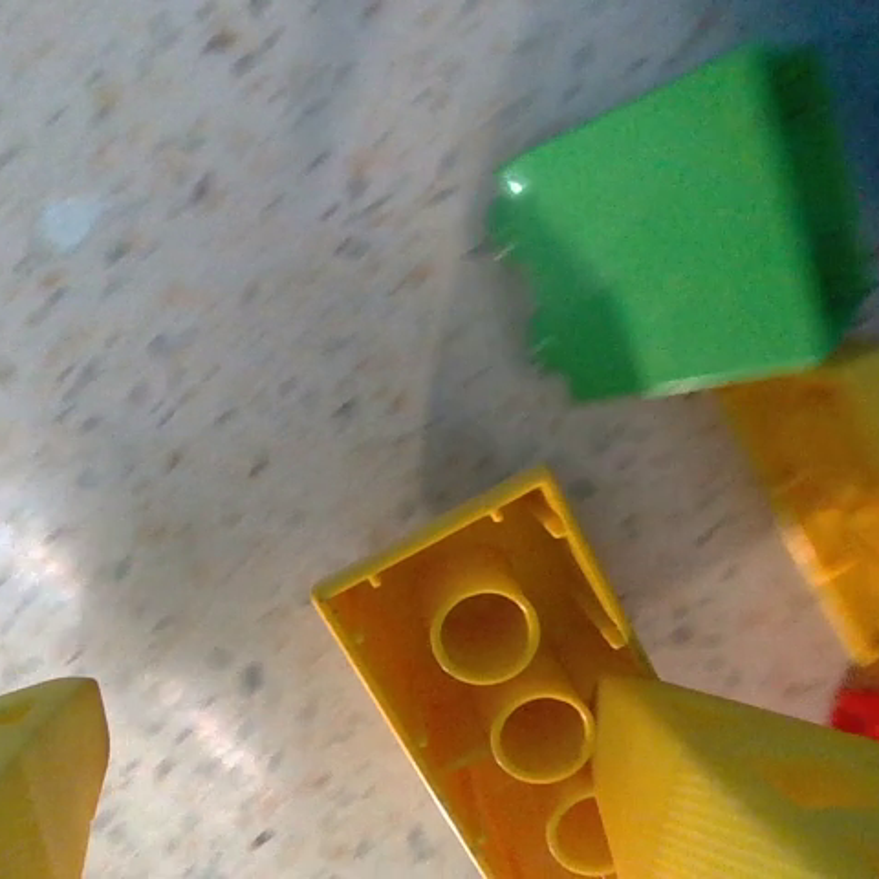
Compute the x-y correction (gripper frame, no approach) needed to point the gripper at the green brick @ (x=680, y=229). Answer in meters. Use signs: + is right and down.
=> (0.034, -0.060)
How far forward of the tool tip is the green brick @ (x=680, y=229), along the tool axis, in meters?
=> 0.008
